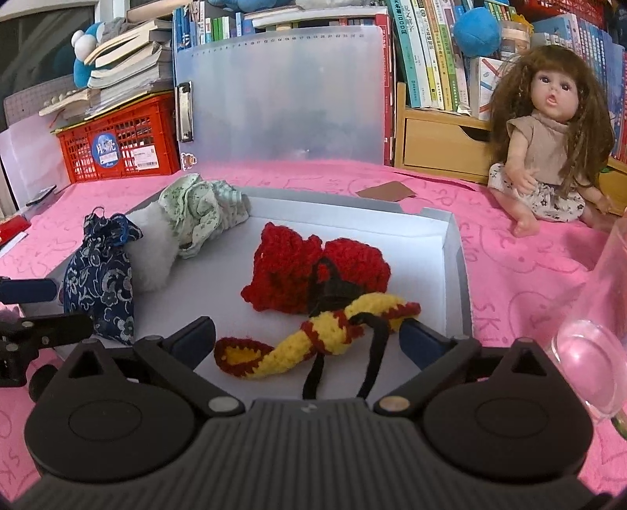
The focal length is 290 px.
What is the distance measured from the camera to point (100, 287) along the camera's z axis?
15.3 cm

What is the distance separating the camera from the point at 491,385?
0.182 feet

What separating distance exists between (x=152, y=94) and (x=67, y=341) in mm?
417

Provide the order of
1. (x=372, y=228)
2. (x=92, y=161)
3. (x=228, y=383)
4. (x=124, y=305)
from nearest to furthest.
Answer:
(x=228, y=383), (x=124, y=305), (x=372, y=228), (x=92, y=161)

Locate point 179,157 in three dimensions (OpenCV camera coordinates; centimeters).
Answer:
(-23.6, -16.7, 47.4)

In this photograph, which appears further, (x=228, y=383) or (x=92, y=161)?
(x=92, y=161)

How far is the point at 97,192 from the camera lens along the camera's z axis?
443 millimetres

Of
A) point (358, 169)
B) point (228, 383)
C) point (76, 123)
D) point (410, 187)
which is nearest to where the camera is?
point (228, 383)

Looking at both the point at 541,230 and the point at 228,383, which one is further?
the point at 541,230

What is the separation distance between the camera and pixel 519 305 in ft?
0.57

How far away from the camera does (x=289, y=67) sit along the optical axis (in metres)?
0.36

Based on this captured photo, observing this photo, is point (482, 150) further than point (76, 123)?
No

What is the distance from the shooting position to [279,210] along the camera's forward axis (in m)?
0.27

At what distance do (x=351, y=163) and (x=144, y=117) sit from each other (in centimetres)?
36.5

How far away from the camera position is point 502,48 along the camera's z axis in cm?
27.6

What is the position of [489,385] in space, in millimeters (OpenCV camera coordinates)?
(44, 33, 56)

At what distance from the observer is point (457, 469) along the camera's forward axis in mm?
35

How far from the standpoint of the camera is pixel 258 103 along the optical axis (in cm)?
39.3

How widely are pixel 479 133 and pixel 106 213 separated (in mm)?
547

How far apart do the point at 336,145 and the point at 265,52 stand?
0.18 m

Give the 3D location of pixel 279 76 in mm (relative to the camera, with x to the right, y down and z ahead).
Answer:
(-44, -250, 369)

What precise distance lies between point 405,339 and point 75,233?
415 millimetres

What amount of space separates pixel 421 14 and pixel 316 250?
0.43 m
